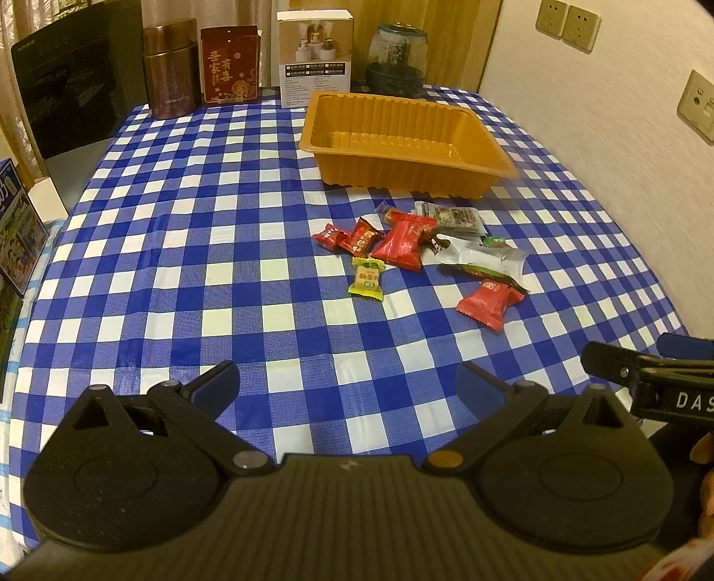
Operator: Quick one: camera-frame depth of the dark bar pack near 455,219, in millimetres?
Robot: The dark bar pack near 455,219 sits about 362 mm away.
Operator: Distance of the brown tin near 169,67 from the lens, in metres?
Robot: The camera is 0.446 m from the brown tin near 169,67.
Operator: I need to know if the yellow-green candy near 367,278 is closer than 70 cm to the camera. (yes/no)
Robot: yes
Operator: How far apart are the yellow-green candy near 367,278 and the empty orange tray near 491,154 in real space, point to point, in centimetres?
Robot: Approximately 27.6 cm.
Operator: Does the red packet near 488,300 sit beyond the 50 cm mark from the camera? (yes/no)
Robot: no
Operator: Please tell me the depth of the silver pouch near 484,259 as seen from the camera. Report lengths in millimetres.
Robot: That's 324 mm.
